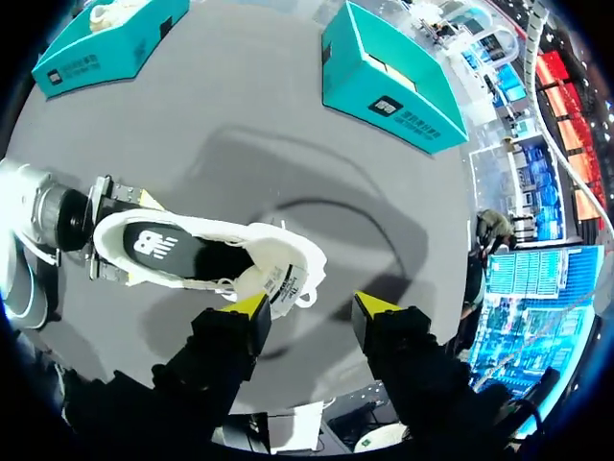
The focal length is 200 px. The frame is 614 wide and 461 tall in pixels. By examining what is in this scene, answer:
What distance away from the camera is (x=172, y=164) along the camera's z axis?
0.798ft

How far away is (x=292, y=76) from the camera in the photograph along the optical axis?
339mm

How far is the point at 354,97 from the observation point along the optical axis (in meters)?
0.33

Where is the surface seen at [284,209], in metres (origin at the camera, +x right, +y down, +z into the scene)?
(-0.041, -0.017, 0.312)

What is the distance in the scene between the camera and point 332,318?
0.33 m

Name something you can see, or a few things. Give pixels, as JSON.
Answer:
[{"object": "tongue", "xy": [286, 280]}]

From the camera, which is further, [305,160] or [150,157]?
[305,160]

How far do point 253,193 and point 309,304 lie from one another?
0.19m

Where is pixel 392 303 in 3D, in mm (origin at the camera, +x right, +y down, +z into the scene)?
(178, 180, 393)

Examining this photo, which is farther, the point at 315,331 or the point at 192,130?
the point at 315,331

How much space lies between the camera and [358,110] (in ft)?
1.21

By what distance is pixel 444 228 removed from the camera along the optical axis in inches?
19.85

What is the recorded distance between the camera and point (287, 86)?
0.33 m

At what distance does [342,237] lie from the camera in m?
0.35

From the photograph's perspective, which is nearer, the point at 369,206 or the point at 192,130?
the point at 192,130

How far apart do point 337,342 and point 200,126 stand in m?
0.44

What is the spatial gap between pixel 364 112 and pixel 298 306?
1.278ft

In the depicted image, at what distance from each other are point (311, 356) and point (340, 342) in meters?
0.06
